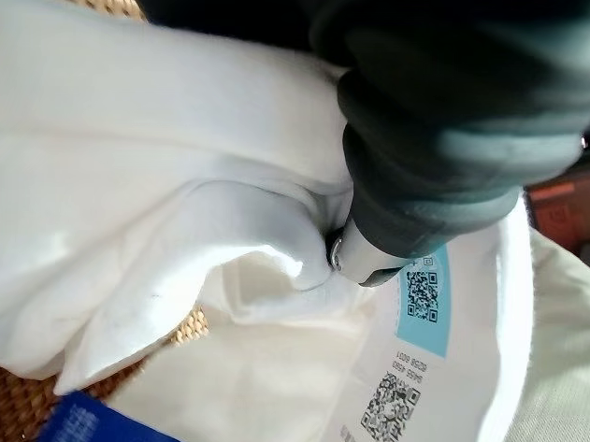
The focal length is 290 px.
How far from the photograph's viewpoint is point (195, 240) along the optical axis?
8.5 centimetres

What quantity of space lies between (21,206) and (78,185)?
2.2cm

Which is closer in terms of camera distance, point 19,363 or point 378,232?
point 378,232

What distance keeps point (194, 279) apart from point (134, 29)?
0.224 feet

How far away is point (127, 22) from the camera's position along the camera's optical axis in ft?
0.239

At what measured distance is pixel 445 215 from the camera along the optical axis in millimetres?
55

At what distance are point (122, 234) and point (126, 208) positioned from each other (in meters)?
0.010

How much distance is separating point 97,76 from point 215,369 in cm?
16.3

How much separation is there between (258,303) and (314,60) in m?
0.077

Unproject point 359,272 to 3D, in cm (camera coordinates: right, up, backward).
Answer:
(2.0, -1.5, -8.6)

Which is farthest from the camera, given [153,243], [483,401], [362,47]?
[153,243]

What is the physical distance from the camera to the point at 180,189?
89mm

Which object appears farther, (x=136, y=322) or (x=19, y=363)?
(x=19, y=363)

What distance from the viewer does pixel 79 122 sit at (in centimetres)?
8.5

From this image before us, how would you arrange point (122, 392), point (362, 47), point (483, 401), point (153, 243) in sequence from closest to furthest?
point (362, 47), point (483, 401), point (153, 243), point (122, 392)

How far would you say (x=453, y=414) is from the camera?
0.071 meters

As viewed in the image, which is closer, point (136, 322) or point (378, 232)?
point (378, 232)

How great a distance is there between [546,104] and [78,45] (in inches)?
3.86

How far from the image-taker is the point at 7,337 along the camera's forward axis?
0.121 m

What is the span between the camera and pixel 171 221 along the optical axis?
9.0 centimetres

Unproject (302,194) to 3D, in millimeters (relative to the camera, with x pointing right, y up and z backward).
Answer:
(3, 8, -87)

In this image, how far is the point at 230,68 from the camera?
2.86 inches

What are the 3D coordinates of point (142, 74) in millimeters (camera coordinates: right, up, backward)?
(-38, 36, -77)
